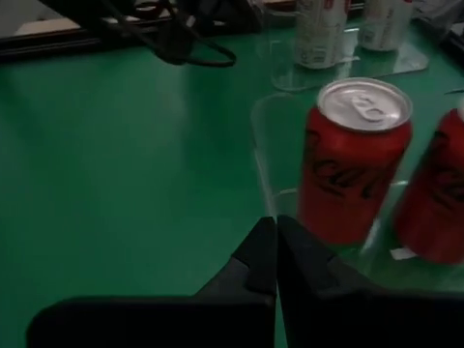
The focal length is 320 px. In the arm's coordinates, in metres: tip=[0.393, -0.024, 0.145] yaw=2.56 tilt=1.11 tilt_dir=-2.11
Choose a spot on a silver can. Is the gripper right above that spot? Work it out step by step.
Silver can: pixel (321, 18)
Going straight down, the gripper lands: below the image
Gap right in the image ≈ 0.092 m
Gap up in the image ≈ 0.368 m
Image right, in the arm's axes = (cos(yaw), sin(yaw)) = (cos(2.56), sin(2.56)) = (-0.836, 0.549)
Image up, in the arm's axes = (-sin(yaw), cos(yaw)) = (-0.549, -0.836)
Move = gap right × image right + gap up × image up = 0.092 × (-0.836, 0.549) + 0.368 × (-0.549, -0.836) = (-0.279, -0.257) m
New position = tip + move = (0.393, -0.024) + (-0.279, -0.257) = (0.114, -0.281) m
Length of the move = √((-0.279)² + (-0.257)²) = 0.379 m
Lined up (within 0.02 m)? 0.379 ≥ 0.02, so no
